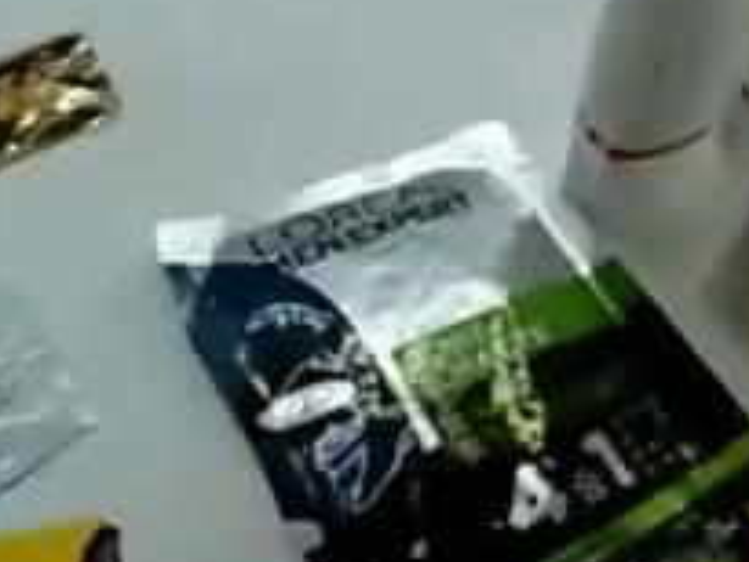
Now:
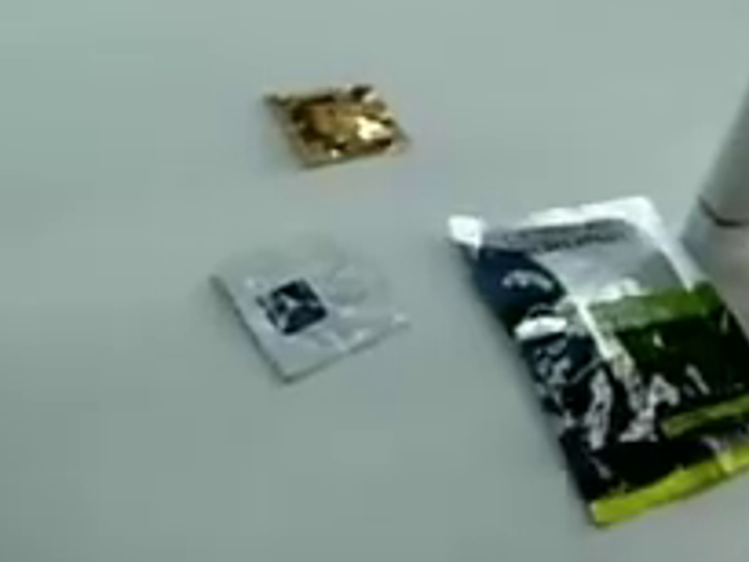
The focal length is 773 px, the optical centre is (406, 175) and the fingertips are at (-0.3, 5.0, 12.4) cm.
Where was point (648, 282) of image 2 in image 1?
[508, 280]
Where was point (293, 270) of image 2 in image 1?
out of view
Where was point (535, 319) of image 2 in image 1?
[299, 390]
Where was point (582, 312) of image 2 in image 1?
[383, 363]
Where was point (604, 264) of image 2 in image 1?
[425, 262]
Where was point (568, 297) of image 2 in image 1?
[356, 338]
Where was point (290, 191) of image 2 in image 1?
out of view
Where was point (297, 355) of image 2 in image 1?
out of view
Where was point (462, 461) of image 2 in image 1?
out of view
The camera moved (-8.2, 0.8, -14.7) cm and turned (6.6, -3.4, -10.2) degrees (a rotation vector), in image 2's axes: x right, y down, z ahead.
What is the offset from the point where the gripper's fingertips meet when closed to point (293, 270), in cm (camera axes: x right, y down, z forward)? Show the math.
In image 1: out of view, so can't triangulate
Estimated depth ≈ 32.9 cm
Right of the camera = (x - centre x) × depth / focal length = (293 - 406) × 32.9 / 773 = -4.8 cm
Down from the camera = (y - centre y) × depth / focal length = (270 - 175) × 32.9 / 773 = 4.0 cm
From the fingertips = (right, down, depth) - fingertips = (-4.8, 4.0, 32.9) - (-0.3, 5.0, 12.4) = (-4.5, -1.0, 20.5) cm
Would closing now pinch that exact spot? no
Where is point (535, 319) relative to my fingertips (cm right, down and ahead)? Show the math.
In image 1: (299, 390)
Lens distortion: small
Corrected for the turn = (299, 390) rotated by (-6.6, 3.4, 10.2) degrees = (297, 468)
Disparity in x = 297 - 535 = -238 px
Pixels from centre = 297 - 406 = -109 px
Depth = (focal length × move right - pixels from centre × move ahead) / disparity = (773 × (-8.2) - (-109) × (-14.7)) / (-238) = (-6338.6 - 1602.3) / (-238) = -7940.9 / (-238) = 33.4 cm
Right of the camera ≈ 5.7 cm
Down from the camera ≈ 6.4 cm
From the fingertips = (right, down, depth) - fingertips = (5.7, 6.4, 33.4) - (-0.3, 5.0, 12.4) = (6.0, 1.4, 21.0) cm
Would closing now pinch that exact spot? no
